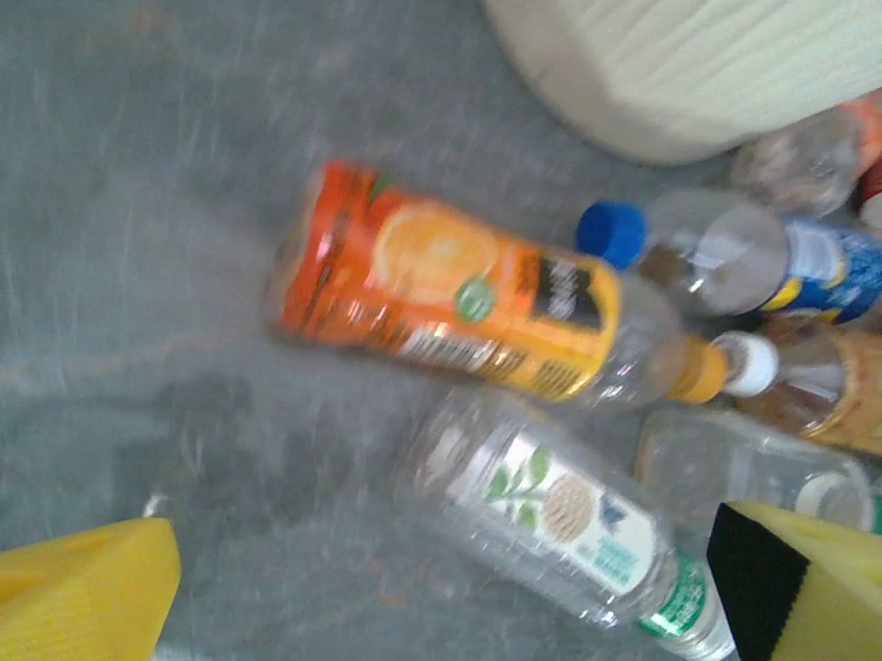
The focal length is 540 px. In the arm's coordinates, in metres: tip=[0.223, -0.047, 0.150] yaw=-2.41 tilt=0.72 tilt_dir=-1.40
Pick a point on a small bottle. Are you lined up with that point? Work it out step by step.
Small bottle: pixel (494, 475)
Spot straight below the gripper: (301, 464)
Error right in the image ≈ 0.058 m
Error up in the image ≈ -0.003 m
Image right, in the arm's axes = (cos(yaw), sin(yaw)) = (cos(-2.41), sin(-2.41)) = (-0.744, -0.668)
Image up, in the arm's axes = (-sin(yaw), cos(yaw)) = (0.668, -0.744)
Move = error right · image right + error up · image up = 0.058 · (-0.744, -0.668) + (-0.003) · (0.668, -0.744) = (-0.045, -0.037) m
Goal = tip + move = (0.223, -0.047) + (-0.045, -0.037) = (0.178, -0.084) m
Length of the move = √((-0.045)² + (-0.037)²) = 0.058 m
Lined up (within 0.02 m)? 0.058 ≥ 0.02, so no
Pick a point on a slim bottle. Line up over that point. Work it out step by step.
Slim bottle: pixel (390, 271)
Spot straight below the gripper: (301, 464)
Error right in the image ≈ 0.018 m
Error up in the image ≈ 0.067 m
Image right, in the arm's axes = (cos(yaw), sin(yaw)) = (cos(-2.41), sin(-2.41)) = (-0.744, -0.668)
Image up, in the arm's axes = (-sin(yaw), cos(yaw)) = (0.668, -0.744)
Move = error right · image right + error up · image up = 0.018 · (-0.744, -0.668) + 0.067 · (0.668, -0.744) = (0.031, -0.062) m
Goal = tip + move = (0.223, -0.047) + (0.031, -0.062) = (0.254, -0.109) m
Length of the move = √(0.031² + (-0.062)²) = 0.069 m
Lined up already (within 0.02 m)? 0.069 ≥ 0.02, so no
